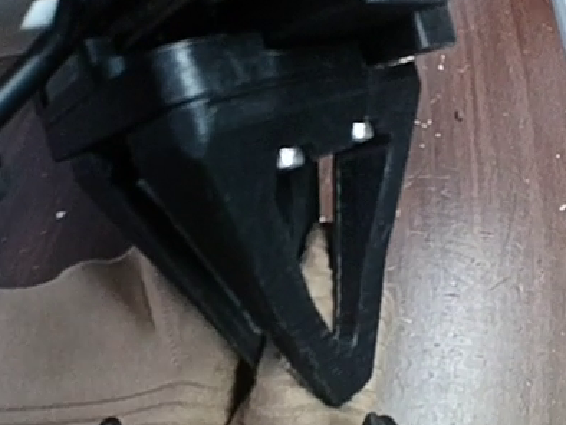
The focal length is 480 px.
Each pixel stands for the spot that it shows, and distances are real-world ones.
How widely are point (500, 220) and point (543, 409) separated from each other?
0.07 meters

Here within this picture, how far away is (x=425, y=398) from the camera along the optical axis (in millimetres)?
136

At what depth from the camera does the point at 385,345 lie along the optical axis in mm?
144

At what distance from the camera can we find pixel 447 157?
0.18 meters

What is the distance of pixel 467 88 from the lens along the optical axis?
0.20 metres

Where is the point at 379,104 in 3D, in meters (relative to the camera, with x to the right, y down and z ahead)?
(0.020, -0.022, 0.094)

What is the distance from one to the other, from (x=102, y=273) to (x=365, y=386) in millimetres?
88

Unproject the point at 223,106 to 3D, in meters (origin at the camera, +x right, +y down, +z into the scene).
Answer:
(-0.009, -0.015, 0.068)

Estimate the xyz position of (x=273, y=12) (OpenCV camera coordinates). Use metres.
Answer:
(-0.001, -0.031, 0.070)

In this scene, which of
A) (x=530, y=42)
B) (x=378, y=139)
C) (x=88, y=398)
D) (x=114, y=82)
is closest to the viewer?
(x=114, y=82)

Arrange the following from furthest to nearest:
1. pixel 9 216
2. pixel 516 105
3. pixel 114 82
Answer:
pixel 516 105
pixel 9 216
pixel 114 82

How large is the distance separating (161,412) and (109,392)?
1.8 cm

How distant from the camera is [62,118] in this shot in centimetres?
9.7

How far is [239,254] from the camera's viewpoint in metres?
0.08

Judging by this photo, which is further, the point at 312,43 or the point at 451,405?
the point at 451,405

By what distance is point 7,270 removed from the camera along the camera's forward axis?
5.86 inches

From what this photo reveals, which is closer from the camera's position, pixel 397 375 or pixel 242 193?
pixel 242 193

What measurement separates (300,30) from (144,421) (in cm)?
10.6

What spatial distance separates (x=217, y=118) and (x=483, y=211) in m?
0.13

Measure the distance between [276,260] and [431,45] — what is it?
0.05 meters

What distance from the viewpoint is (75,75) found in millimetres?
86

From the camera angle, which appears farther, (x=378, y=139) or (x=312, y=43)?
(x=378, y=139)

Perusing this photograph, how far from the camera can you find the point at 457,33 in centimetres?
22.2
